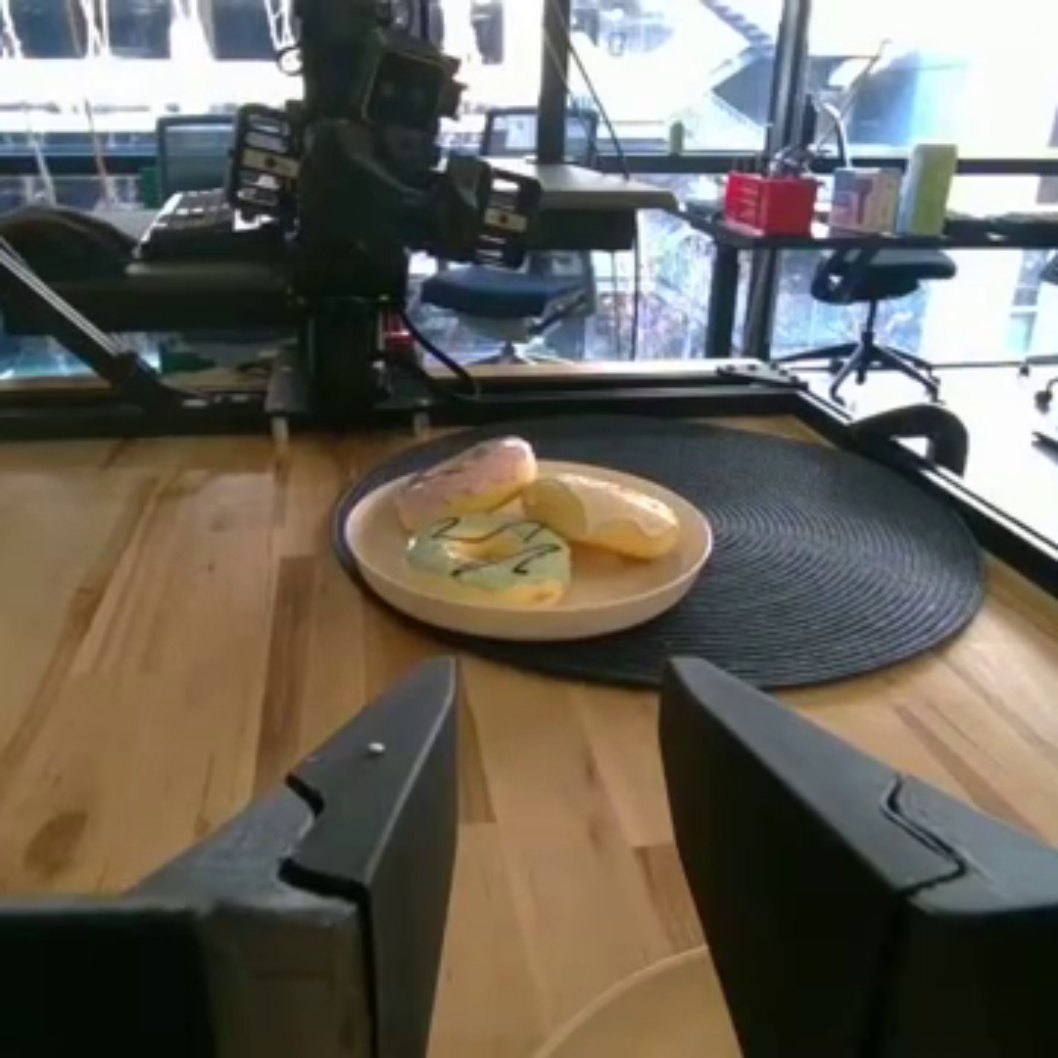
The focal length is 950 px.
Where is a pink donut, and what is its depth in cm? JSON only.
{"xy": [471, 483], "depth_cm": 50.4}
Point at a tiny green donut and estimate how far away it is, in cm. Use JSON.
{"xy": [483, 556], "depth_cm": 46.6}
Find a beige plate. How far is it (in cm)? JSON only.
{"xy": [627, 589], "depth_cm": 47.3}
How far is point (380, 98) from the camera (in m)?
0.548
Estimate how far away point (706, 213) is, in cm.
272.9
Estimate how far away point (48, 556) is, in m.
0.532
